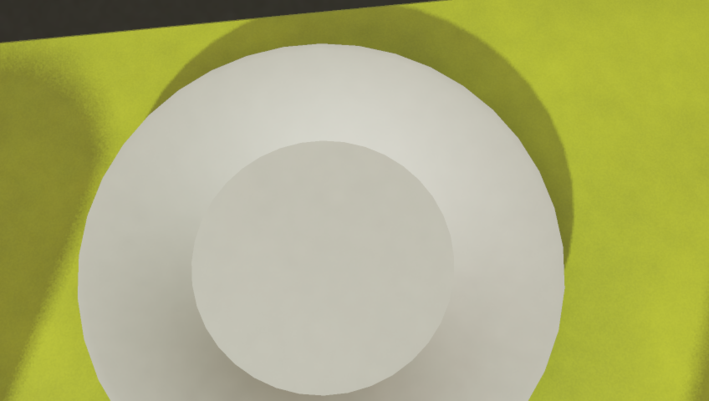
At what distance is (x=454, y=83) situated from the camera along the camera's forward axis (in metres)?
0.271

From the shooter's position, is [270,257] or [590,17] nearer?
[270,257]

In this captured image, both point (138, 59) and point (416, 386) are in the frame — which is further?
point (138, 59)

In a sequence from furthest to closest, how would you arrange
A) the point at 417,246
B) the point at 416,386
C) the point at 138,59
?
1. the point at 138,59
2. the point at 417,246
3. the point at 416,386

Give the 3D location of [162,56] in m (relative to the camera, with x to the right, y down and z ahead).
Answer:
(-0.081, -0.061, 0.292)

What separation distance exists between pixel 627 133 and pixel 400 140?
0.306ft

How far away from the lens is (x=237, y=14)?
673 millimetres

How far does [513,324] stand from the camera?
0.241 m

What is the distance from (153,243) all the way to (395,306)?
91 millimetres

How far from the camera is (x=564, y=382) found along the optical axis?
0.809ft

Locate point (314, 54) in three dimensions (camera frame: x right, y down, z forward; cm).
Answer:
(-1.6, -5.8, 27.6)

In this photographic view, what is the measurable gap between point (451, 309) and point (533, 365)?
3.5 centimetres

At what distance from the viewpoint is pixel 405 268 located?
0.257 m

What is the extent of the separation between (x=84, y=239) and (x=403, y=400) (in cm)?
12.7

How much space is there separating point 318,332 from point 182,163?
82 mm

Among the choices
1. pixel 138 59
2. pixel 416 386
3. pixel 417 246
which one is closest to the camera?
pixel 416 386

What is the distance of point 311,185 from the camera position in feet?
0.879

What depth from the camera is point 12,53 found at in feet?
0.959

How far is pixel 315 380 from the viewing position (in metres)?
0.242

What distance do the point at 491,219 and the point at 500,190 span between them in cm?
1.1

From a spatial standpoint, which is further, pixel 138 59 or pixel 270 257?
pixel 138 59

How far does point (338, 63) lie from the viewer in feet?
0.903

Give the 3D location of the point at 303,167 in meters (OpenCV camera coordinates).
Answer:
(-0.020, -0.013, 0.271)
